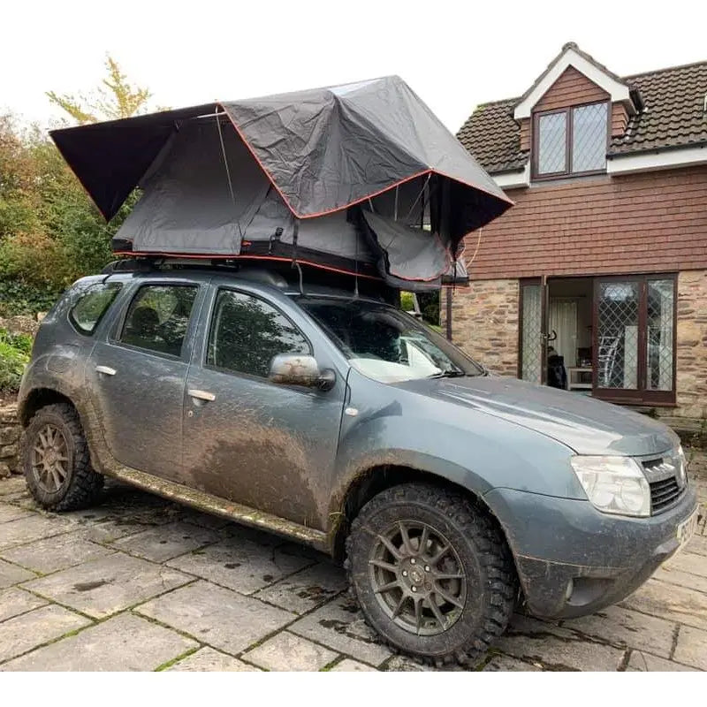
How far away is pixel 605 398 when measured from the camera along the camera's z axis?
33.6 ft

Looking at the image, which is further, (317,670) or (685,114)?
(685,114)

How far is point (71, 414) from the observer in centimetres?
435

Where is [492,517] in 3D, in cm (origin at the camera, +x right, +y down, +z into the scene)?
(60, 70, 257)

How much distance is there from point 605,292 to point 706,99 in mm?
3445

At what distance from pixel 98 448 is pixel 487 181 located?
335 centimetres

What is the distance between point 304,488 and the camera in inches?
120

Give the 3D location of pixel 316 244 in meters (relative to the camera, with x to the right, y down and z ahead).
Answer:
(-0.22, -0.65, 3.59)

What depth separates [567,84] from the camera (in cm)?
1060

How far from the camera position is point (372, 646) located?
274cm

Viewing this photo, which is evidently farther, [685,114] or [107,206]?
[685,114]

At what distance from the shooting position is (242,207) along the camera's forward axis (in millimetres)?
3799

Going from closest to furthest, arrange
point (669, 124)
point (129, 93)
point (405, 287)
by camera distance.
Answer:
point (405, 287) → point (669, 124) → point (129, 93)

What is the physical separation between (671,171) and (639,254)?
135cm

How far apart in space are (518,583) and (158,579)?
2004 mm

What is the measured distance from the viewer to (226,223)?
12.2ft

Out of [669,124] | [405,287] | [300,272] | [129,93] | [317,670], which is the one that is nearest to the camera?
[317,670]

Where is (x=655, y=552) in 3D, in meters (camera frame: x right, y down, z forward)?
(1.23, 0.81, 2.44)

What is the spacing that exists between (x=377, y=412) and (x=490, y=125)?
10731mm

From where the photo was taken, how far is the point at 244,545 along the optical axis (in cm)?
393

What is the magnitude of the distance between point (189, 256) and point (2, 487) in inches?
118

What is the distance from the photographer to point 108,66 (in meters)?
16.3

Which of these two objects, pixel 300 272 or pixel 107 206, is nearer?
pixel 300 272
